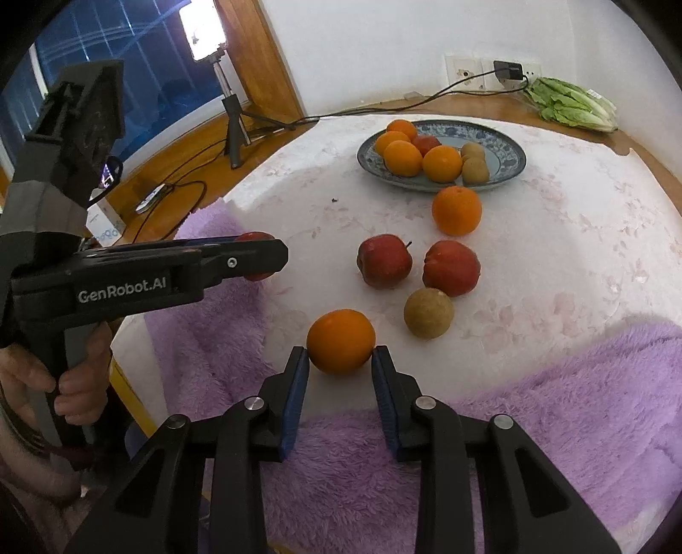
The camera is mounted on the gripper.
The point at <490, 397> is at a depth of 8.6 centimetres.
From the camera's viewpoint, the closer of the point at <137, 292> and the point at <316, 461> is the point at <137, 292>.
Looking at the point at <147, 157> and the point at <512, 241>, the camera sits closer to the point at <512, 241>.
